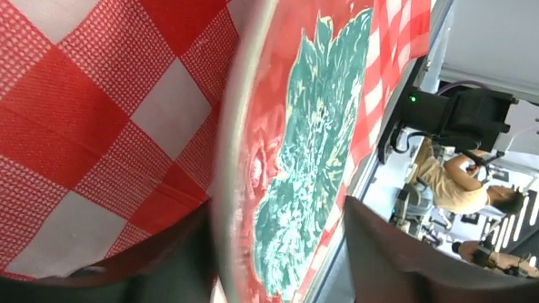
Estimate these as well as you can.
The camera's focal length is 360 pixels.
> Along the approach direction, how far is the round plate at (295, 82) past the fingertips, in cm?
6 cm.
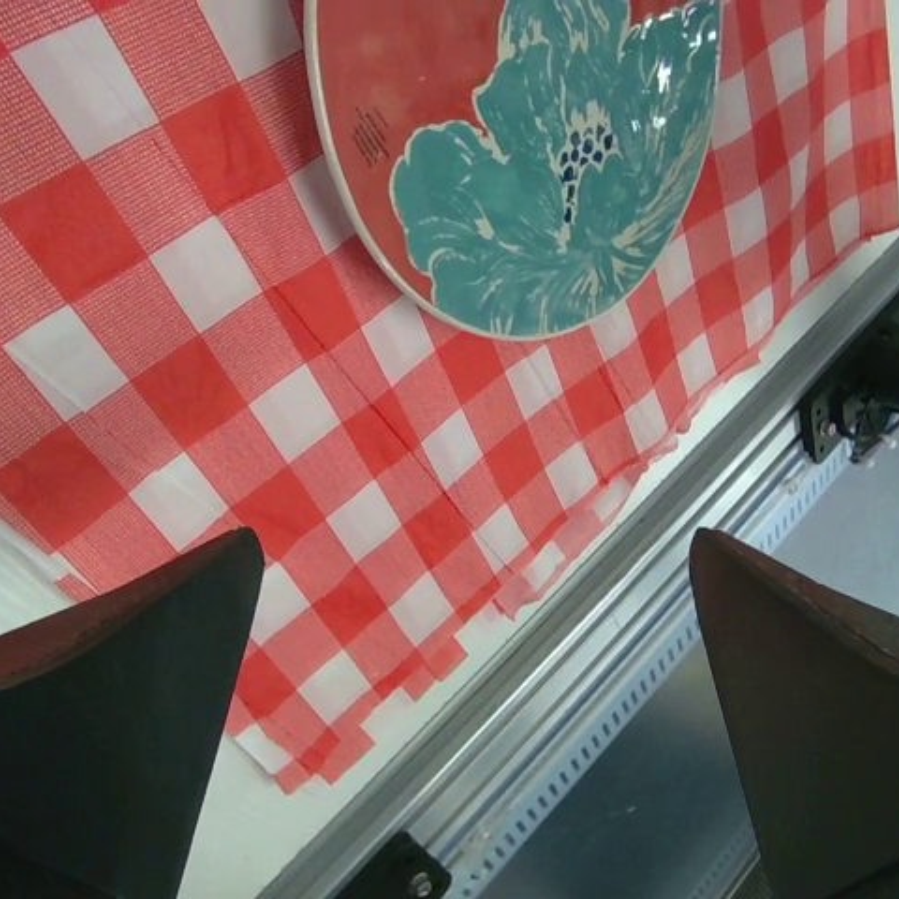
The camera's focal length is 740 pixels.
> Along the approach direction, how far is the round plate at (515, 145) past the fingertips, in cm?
22 cm.
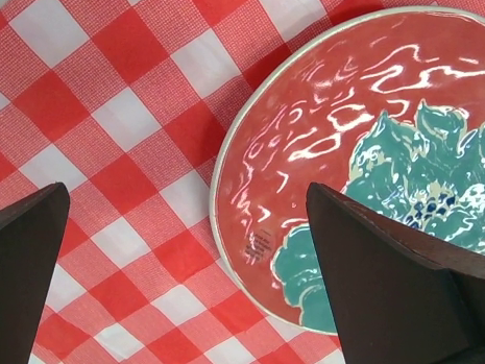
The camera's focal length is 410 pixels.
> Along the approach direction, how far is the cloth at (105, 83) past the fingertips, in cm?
9 cm.
